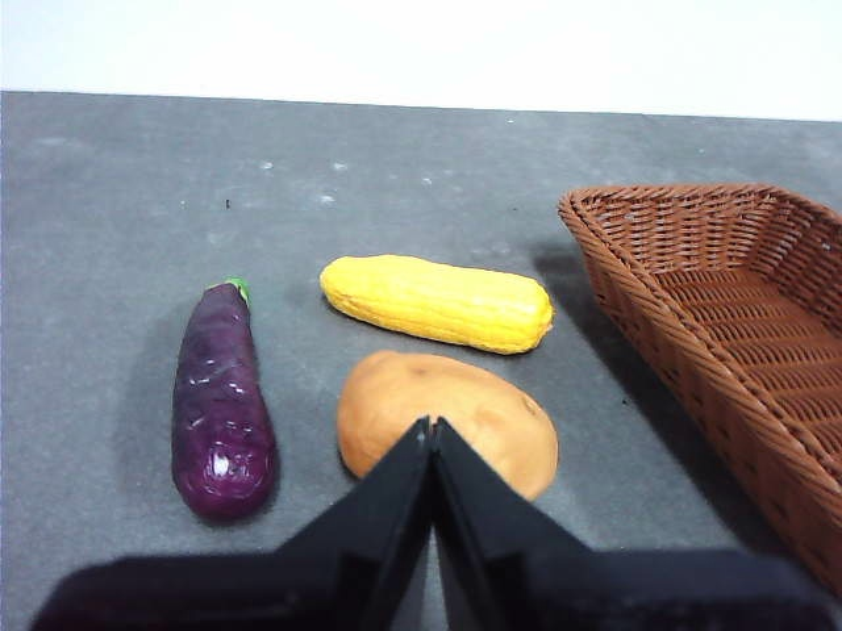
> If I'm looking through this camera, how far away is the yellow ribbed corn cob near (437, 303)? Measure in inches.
13.0 in
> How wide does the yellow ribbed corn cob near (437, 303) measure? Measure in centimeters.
4.4 cm
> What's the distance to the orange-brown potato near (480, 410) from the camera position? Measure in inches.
9.0 in
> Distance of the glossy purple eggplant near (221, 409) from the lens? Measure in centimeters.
24.2 cm
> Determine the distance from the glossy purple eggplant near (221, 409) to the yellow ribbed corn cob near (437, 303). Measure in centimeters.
13.2 cm
